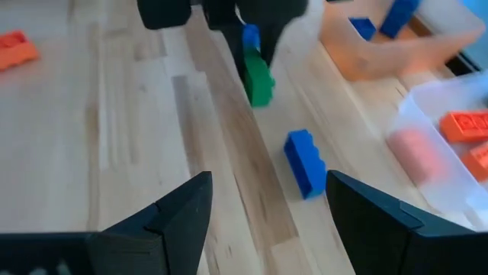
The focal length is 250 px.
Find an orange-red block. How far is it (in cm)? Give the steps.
Position in the image: (17, 49)
Edges: (9, 33), (20, 63)
Apparent size = sqrt((20 - 9)**2 + (63 - 33)**2) = 32 px
Actual size ~ 3.7 cm
Depth = focal length * actual size / apparent size = 250 * 3.7 / 32 = 28.9 cm
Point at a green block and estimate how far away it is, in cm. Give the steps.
Position in the image: (258, 81)
Edges: (259, 53), (259, 106)
Apparent size = 106 - 53 = 53 px
Actual size ~ 5.8 cm
Depth = focal length * actual size / apparent size = 250 * 5.8 / 53 = 27.4 cm
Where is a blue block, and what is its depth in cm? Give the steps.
Position in the image: (307, 164)
Edges: (294, 131), (319, 194)
Apparent size = sqrt((319 - 294)**2 + (194 - 131)**2) = 68 px
Actual size ~ 6.7 cm
Depth = focal length * actual size / apparent size = 250 * 6.7 / 68 = 24.6 cm
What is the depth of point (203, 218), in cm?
9.1
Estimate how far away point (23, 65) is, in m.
0.310
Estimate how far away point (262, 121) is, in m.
0.296
